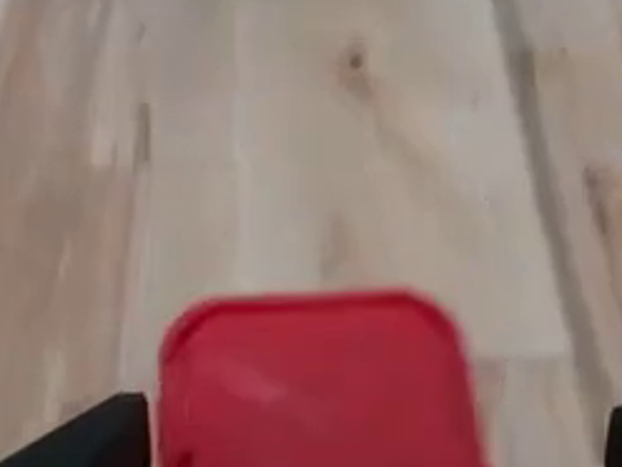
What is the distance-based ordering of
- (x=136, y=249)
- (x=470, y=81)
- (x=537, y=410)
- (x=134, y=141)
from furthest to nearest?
(x=470, y=81) > (x=134, y=141) > (x=136, y=249) > (x=537, y=410)

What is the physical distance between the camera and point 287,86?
27.0cm

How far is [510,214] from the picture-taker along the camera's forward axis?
0.244 meters

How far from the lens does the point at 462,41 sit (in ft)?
0.942

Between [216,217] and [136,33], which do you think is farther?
[136,33]

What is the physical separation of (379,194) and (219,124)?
0.056 metres

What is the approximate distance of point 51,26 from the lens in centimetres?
28.1

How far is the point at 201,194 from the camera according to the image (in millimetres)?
243

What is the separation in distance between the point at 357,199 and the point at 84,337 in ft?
0.290

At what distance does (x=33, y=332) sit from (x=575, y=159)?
17.0 centimetres

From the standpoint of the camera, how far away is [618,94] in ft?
0.905

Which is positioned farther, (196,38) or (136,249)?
(196,38)

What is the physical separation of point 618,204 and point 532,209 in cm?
2.7

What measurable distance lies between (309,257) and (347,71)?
0.249 feet

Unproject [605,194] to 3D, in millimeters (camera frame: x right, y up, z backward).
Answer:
(90, 12, -250)

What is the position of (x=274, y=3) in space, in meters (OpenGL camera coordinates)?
(-0.013, 0.080, -0.294)

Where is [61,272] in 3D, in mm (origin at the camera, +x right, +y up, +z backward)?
(-69, -11, -224)

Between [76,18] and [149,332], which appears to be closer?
[149,332]

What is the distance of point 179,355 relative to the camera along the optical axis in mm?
123

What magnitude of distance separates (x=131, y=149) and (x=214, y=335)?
0.140 meters

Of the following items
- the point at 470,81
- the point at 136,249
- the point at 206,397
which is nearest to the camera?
the point at 206,397

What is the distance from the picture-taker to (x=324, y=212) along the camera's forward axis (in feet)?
0.791

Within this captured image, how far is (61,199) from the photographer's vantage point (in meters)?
0.239
